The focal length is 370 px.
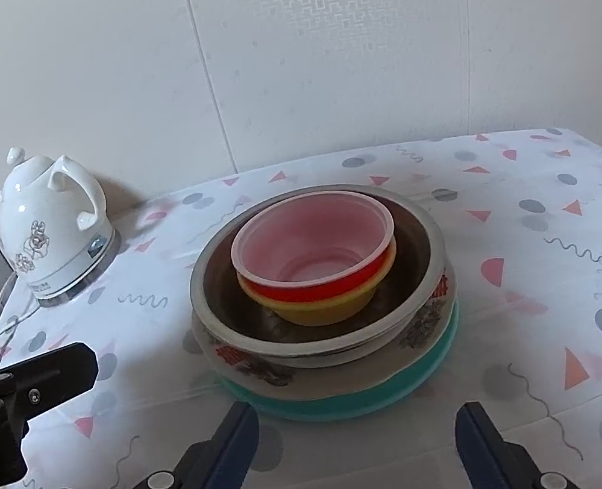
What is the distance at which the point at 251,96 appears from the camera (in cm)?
49.4

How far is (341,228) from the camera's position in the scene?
0.995 ft

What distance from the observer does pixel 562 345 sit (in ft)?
0.721

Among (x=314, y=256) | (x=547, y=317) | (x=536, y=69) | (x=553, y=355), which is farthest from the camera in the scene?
(x=536, y=69)

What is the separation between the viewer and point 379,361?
0.208m

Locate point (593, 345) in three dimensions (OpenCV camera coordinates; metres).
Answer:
(0.223, 0.070, 0.211)

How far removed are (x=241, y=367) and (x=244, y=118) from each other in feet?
1.257

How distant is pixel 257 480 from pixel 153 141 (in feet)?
1.526

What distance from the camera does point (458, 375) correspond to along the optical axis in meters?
0.226

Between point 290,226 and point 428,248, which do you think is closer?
point 428,248

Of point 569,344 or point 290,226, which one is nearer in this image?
point 569,344

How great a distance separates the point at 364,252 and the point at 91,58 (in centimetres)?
45.5

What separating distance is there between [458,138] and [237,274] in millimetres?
421

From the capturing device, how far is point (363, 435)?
0.208 metres

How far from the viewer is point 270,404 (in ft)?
0.719

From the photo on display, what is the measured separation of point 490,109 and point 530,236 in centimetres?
32.8

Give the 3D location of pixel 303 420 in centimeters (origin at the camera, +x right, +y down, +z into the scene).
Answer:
(-0.1, 10.9, 21.4)

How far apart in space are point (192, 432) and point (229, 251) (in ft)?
0.461

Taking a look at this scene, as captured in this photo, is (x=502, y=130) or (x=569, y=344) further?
(x=502, y=130)

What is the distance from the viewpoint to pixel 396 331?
0.692 ft

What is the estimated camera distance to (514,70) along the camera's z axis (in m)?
0.500

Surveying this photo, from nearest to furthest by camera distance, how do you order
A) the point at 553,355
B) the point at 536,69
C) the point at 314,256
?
the point at 553,355, the point at 314,256, the point at 536,69

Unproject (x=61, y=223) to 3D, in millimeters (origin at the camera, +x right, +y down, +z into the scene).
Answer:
(-287, -37, 376)
